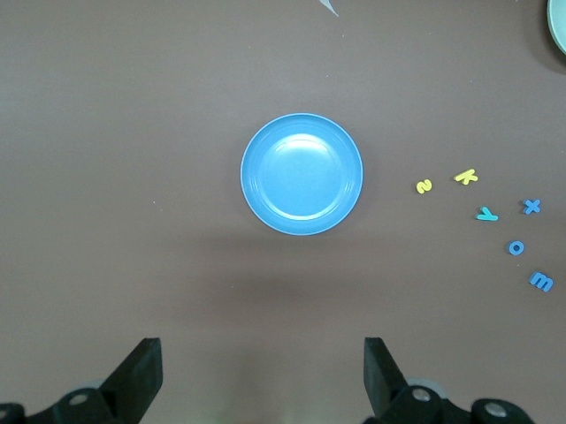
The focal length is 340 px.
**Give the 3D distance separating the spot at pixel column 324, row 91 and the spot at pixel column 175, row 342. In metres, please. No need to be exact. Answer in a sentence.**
Going straight from the spot at pixel column 324, row 91 to the spot at pixel column 175, row 342 covers 0.52 metres.

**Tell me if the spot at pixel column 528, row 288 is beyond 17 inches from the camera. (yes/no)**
yes

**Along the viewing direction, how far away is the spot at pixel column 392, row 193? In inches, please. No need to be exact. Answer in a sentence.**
In this image, the depth of the spot at pixel column 392, row 193 is roughly 23 inches.

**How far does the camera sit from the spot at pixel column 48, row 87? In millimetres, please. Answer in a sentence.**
The spot at pixel column 48, row 87 is at a depth of 563 millimetres.

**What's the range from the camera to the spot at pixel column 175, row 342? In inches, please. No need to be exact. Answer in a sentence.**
The distance between the lens and the spot at pixel column 175, row 342 is 25 inches.

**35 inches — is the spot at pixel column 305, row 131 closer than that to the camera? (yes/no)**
yes

